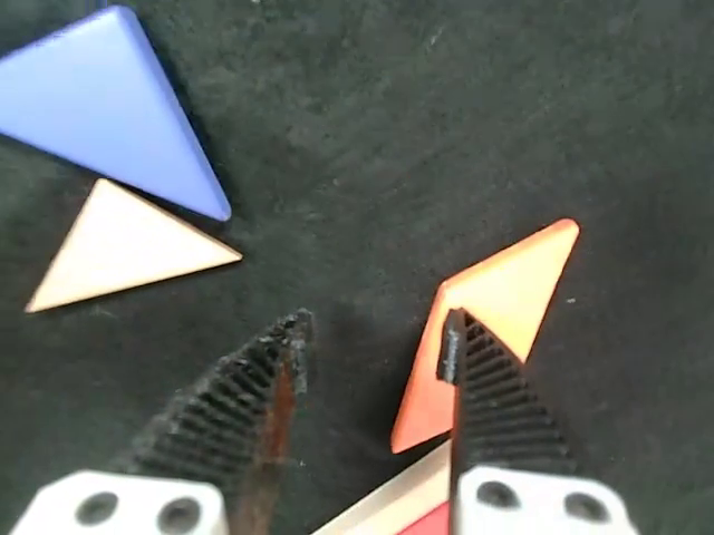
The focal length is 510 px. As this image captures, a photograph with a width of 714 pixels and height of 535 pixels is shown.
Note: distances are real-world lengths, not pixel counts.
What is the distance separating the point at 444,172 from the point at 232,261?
57 millimetres

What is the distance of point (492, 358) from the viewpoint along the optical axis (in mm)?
107

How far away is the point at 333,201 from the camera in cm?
12.3

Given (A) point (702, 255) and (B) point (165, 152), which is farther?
(A) point (702, 255)

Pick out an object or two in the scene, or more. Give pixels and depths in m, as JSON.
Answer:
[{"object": "cream triangle", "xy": [123, 250], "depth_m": 0.121}, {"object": "big blue triangle", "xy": [111, 106], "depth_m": 0.107}, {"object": "orange triangle", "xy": [503, 295], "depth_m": 0.130}]

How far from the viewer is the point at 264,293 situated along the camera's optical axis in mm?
130

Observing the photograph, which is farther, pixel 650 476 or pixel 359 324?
pixel 650 476

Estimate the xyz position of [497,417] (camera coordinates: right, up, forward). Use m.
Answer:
(0.026, -0.029, 0.092)

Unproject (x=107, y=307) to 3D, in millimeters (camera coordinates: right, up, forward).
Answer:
(-61, -12, 128)

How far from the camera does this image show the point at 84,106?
106mm

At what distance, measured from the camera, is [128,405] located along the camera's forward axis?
0.138 meters

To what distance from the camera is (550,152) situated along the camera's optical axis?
0.125 m

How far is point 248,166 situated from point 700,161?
11.3cm

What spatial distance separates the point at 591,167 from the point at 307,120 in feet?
0.234

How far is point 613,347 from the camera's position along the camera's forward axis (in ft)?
0.467

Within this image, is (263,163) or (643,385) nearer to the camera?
(263,163)

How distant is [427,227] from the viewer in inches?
5.01

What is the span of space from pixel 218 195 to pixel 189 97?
2.2 centimetres
